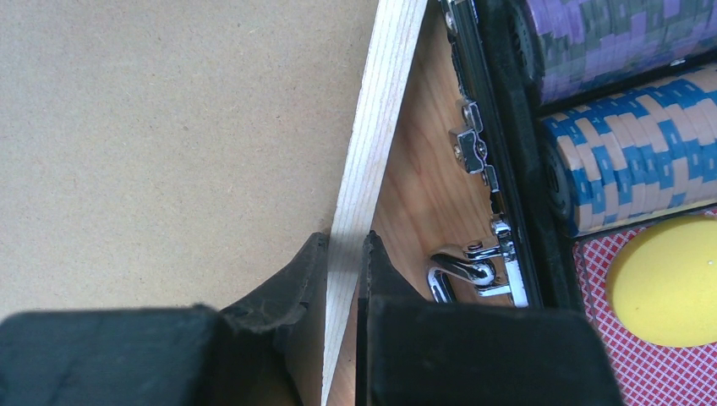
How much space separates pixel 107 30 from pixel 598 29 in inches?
6.65

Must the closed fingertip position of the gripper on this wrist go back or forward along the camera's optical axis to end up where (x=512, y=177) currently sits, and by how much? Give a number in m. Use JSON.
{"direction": "back", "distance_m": 0.041}

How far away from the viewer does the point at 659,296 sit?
0.12m

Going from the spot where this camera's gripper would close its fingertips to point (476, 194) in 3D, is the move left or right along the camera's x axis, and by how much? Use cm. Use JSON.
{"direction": "right", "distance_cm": 5.6}

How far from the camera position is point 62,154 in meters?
0.17

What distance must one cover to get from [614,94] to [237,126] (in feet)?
0.44

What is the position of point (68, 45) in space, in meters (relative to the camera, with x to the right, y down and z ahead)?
(-0.118, -0.064, 0.148)

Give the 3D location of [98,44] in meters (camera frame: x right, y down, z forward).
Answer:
(-0.104, -0.063, 0.146)

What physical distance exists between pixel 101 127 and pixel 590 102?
7.45 inches

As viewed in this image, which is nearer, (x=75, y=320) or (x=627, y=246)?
(x=75, y=320)

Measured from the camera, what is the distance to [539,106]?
102 millimetres

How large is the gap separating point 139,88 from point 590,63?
16.1cm

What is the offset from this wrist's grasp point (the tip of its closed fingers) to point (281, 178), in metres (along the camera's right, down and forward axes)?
(-0.026, -0.027, 0.008)

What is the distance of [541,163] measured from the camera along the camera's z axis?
0.11 m

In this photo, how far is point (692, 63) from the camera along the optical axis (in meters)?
0.10

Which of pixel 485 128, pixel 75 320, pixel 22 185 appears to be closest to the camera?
pixel 75 320

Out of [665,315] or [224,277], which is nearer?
[665,315]

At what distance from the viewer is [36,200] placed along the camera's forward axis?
176mm

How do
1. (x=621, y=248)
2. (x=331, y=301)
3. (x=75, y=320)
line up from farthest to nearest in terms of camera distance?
(x=331, y=301)
(x=621, y=248)
(x=75, y=320)

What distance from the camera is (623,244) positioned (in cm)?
12.5

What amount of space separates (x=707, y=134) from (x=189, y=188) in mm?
180

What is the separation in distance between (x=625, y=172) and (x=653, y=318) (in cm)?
6.9

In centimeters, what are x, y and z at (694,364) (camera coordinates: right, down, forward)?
(13.0, 6.3, 13.8)

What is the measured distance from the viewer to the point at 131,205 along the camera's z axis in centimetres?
17.1

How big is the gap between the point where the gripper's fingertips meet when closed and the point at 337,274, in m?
0.01

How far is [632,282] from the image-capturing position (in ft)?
0.41

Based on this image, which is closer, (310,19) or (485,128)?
(485,128)
